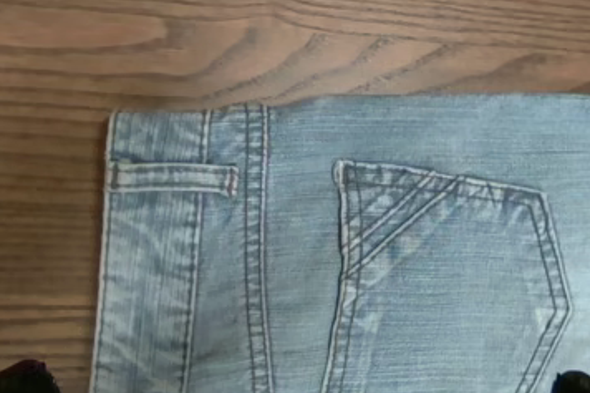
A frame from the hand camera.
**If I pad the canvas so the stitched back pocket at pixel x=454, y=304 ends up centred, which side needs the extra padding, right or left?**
right

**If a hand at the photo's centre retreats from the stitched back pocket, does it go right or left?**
left

